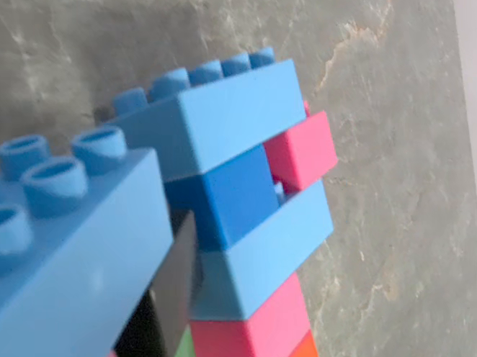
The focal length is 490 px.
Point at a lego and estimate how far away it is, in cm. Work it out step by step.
Pixel: (204, 116)
Edges: (192, 70), (231, 157)
Size in the image = √((231 − 192)² + (157 − 70)²) = 95 px
True size ≈ 2.4 cm
Depth = focal length × true size ÷ size in the image = 490 × 2.4 ÷ 95 = 12.4 cm
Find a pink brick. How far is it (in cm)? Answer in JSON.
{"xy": [242, 350], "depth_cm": 13.3}
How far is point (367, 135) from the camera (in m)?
0.29
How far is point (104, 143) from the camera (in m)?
0.08
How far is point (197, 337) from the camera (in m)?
0.14
